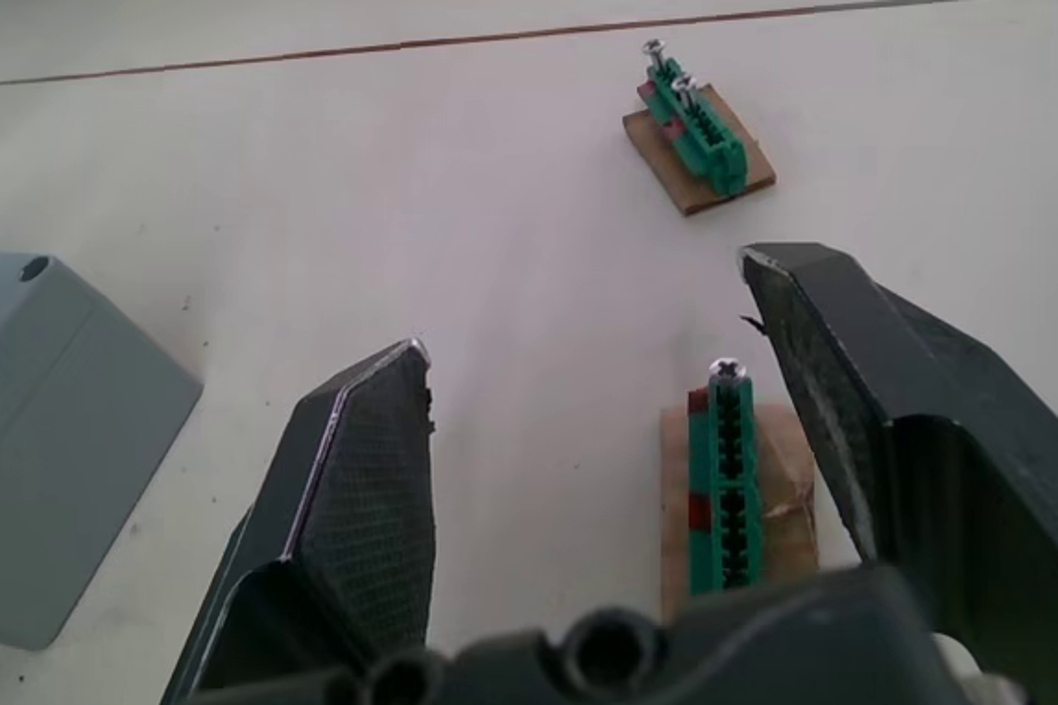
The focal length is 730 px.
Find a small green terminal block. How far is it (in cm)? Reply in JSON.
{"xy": [726, 534], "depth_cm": 11.3}
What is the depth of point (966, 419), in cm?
6.1
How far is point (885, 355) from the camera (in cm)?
6.7
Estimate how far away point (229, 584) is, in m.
0.063
